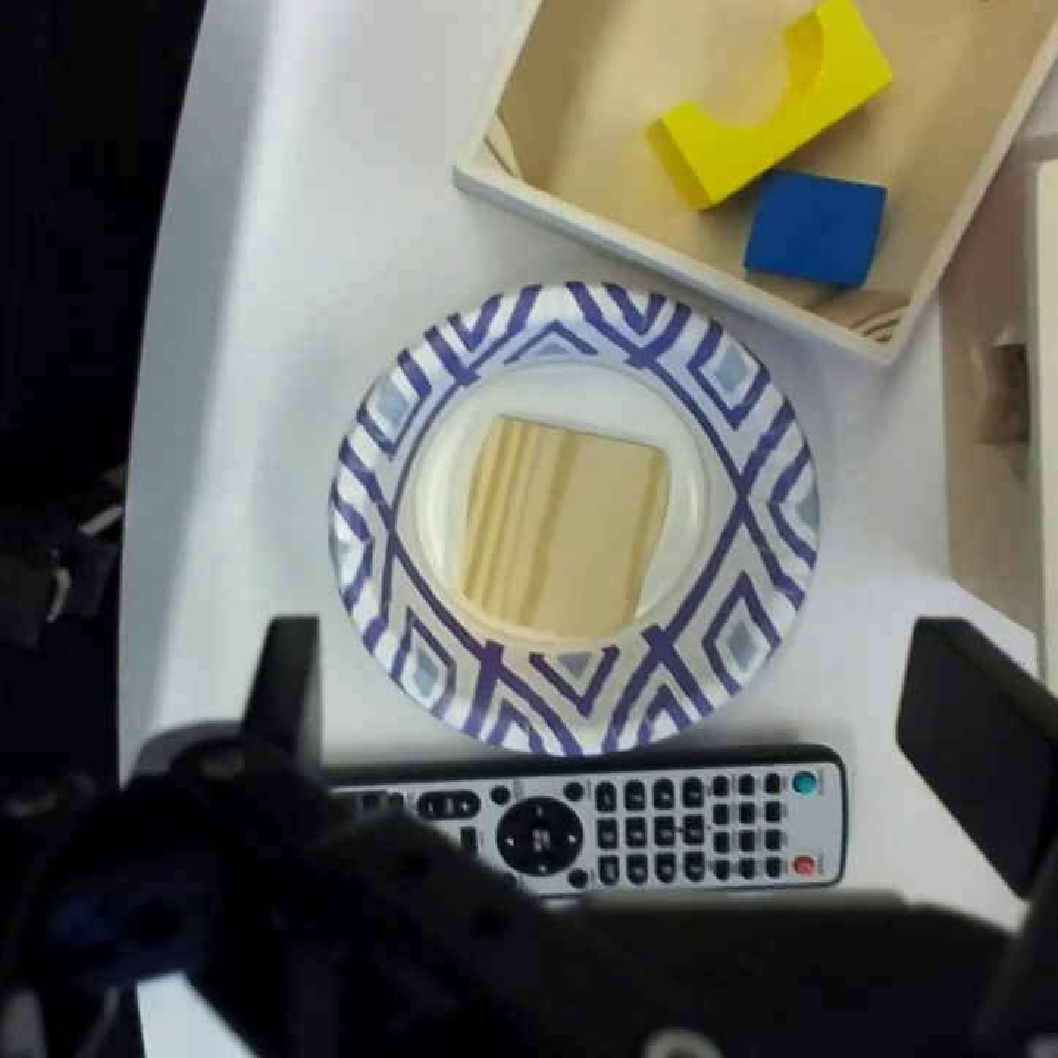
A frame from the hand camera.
The width across the blue block works out to 1.5 inches.
The distance from the camera to the wooden tray is 13.0 inches.
The distance from the camera to the patterned bowl is 13.6 inches.
The distance from the blue block at (x=819, y=229) to the wooden tray at (x=613, y=74) is 3.1 inches.
